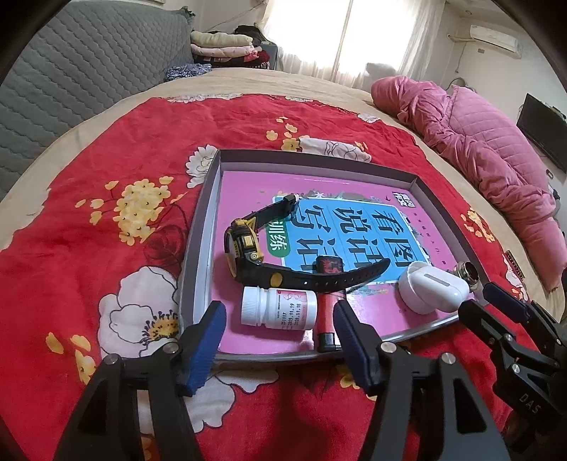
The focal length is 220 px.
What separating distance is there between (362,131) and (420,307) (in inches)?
19.16

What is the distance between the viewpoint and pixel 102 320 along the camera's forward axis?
0.335 ft

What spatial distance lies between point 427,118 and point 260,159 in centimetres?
81.8

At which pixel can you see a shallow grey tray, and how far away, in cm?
[198,248], 15.5 cm

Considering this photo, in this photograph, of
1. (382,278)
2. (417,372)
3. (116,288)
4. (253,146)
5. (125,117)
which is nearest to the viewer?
(417,372)

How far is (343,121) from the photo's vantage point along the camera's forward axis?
473 mm

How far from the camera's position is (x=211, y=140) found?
0.941ft

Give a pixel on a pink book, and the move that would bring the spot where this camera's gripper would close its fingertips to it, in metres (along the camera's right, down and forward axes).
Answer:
(247, 184), offset (-0.037, -0.106, 0.107)

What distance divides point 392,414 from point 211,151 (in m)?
0.318

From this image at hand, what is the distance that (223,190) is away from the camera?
225mm

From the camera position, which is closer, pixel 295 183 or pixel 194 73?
pixel 295 183

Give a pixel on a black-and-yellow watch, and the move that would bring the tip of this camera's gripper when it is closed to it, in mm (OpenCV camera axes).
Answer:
(247, 248), offset (-20, -35, 2)

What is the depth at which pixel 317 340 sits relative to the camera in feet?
0.441

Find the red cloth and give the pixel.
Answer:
(88,231)

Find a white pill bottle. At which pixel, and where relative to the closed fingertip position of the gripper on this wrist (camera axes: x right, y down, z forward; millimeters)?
(278, 308), offset (-1, 1, -5)

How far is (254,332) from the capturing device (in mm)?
137

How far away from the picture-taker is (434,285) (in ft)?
0.470

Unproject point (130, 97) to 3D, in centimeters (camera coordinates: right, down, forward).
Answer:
(-56.2, -56.2, 51.4)

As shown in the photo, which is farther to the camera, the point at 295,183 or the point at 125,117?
the point at 125,117

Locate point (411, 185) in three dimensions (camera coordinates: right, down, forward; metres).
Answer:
(0.212, -0.101, 0.296)

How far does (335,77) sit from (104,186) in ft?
9.184

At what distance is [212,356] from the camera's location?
0.089m

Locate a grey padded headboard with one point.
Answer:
(71, 71)
